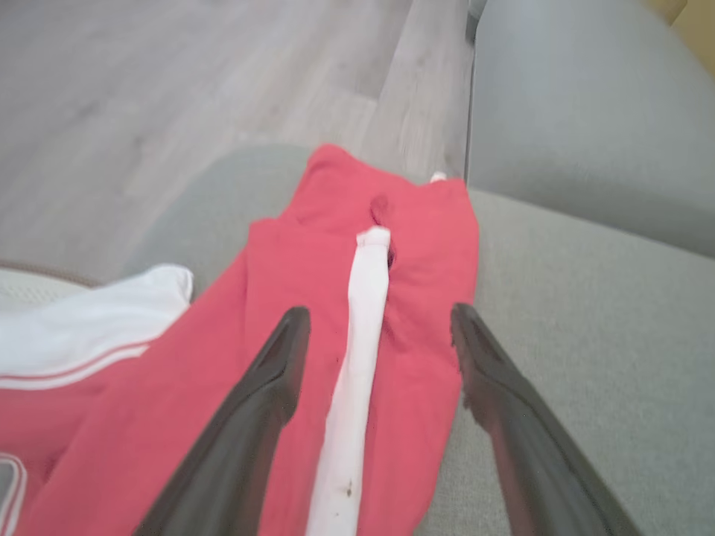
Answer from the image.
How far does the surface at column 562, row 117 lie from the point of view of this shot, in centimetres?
Roughly 57.9 cm.
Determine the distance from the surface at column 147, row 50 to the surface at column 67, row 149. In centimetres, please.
About 46.0 cm.
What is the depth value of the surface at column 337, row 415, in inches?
Around 7.6 in.
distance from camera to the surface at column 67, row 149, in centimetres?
Its depth is about 84.9 cm.
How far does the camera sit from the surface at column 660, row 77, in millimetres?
Roughly 704 mm from the viewpoint.
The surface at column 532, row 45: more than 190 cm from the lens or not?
no
